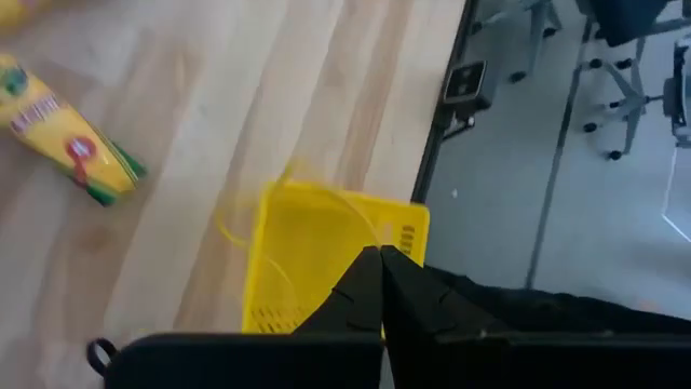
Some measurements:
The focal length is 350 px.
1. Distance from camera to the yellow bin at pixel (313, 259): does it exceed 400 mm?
nope
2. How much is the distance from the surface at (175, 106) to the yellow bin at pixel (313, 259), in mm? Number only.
166
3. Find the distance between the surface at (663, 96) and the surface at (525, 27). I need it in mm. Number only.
1022
